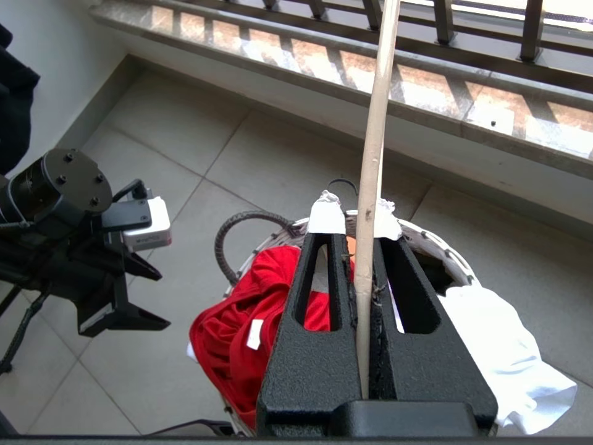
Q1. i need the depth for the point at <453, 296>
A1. 17 inches

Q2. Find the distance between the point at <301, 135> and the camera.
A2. 41 inches

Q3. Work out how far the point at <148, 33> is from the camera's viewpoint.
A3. 42 inches

